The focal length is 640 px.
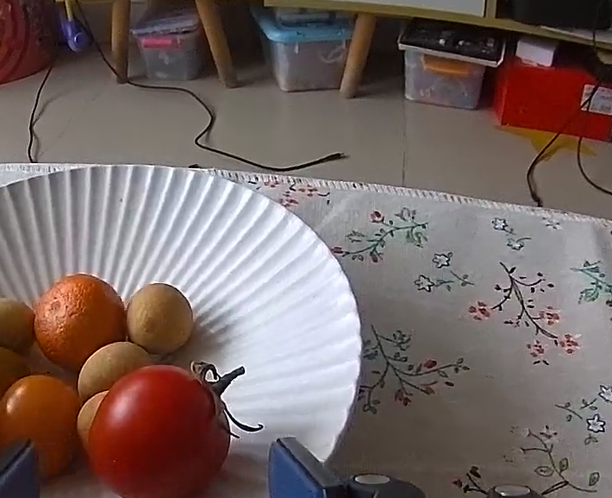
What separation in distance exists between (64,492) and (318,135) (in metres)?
0.923

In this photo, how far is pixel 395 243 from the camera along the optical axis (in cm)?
31.5

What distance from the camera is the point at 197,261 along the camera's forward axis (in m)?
0.261

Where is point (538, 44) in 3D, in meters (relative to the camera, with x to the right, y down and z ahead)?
(0.423, -0.356, 1.042)

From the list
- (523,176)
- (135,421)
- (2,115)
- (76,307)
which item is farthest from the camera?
(2,115)

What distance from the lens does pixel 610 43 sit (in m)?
0.973

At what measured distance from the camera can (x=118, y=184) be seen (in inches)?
11.15

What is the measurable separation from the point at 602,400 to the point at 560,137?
3.122 ft

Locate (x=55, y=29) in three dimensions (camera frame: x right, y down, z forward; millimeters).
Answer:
(-532, -500, 1293)

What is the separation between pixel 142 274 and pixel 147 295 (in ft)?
0.122

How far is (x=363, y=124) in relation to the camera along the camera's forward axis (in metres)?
1.101

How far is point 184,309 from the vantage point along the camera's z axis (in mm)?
230

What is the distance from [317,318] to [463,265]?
11.4 cm

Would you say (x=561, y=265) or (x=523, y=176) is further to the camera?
(x=523, y=176)

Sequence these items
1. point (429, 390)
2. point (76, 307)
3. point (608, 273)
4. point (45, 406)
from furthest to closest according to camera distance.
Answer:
point (608, 273), point (429, 390), point (76, 307), point (45, 406)

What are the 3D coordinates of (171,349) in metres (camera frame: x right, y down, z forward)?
(-0.048, 0.036, 0.227)

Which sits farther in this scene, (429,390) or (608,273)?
(608,273)

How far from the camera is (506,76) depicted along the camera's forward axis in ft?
3.510

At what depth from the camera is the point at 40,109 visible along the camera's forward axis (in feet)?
3.714

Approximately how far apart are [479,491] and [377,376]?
0.064 metres

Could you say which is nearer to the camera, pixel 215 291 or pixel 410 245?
pixel 215 291

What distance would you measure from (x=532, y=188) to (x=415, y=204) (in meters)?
0.709

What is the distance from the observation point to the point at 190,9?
1.134m
